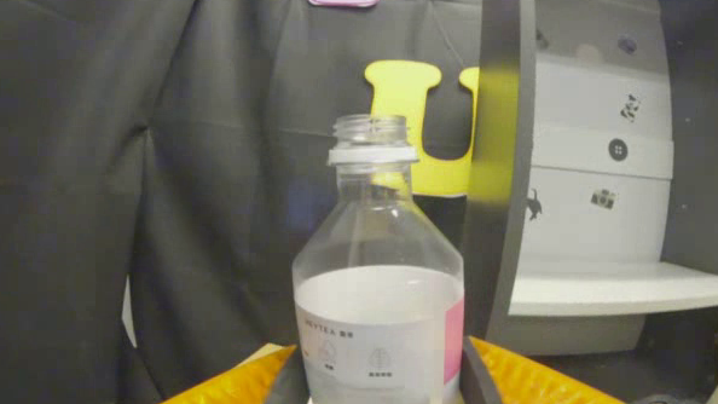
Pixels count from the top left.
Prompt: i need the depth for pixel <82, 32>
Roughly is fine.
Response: I'd estimate 0.61 metres.

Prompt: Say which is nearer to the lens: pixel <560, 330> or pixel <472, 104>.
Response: I'd say pixel <560, 330>.

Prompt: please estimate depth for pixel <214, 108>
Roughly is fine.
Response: I'd estimate 0.85 metres.

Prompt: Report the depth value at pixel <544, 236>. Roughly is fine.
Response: The depth is 0.60 metres.

